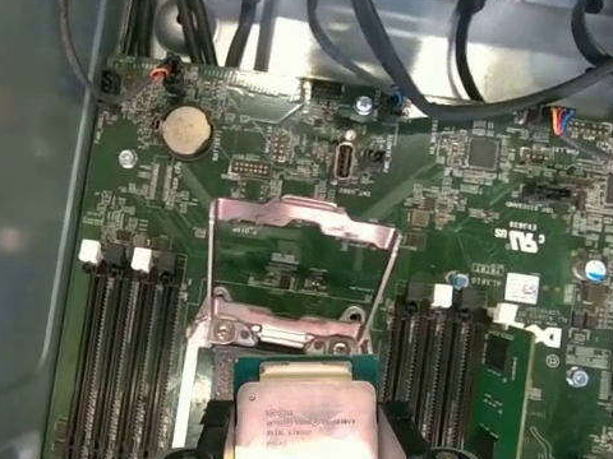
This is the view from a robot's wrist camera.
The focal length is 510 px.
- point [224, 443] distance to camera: 0.121m
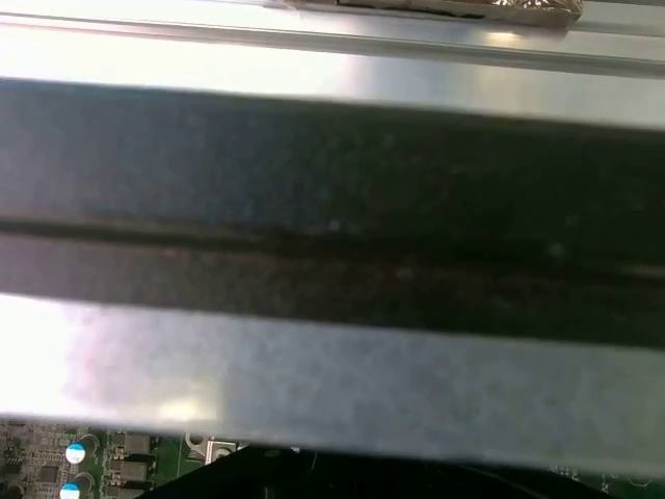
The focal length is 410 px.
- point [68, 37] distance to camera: 0.213m
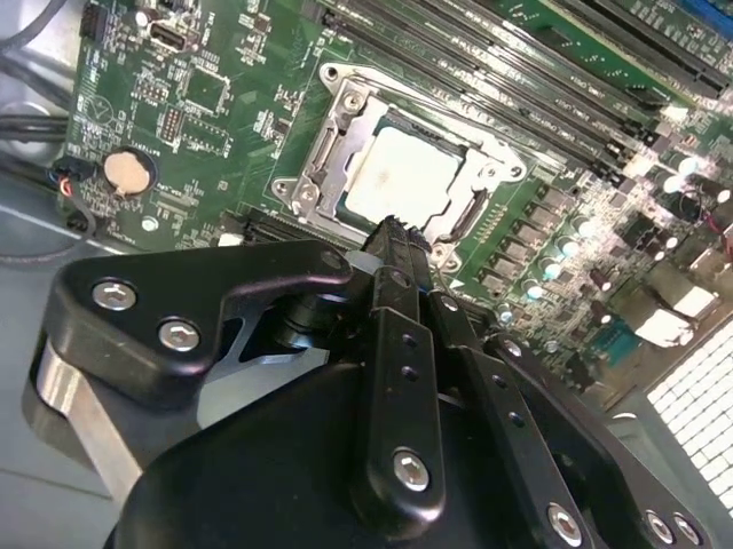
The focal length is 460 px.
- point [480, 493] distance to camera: 0.072m
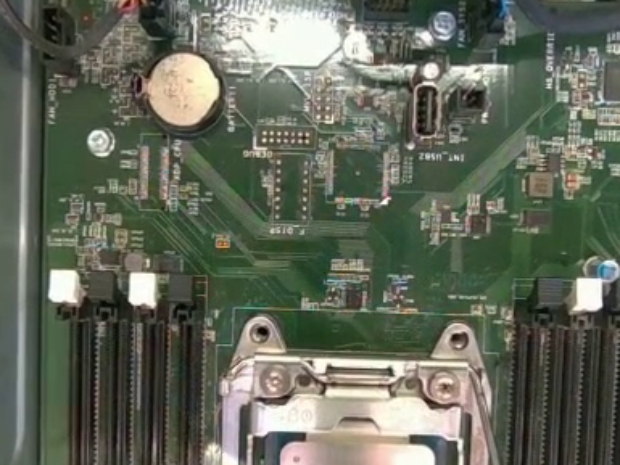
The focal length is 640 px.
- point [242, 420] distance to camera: 0.175m
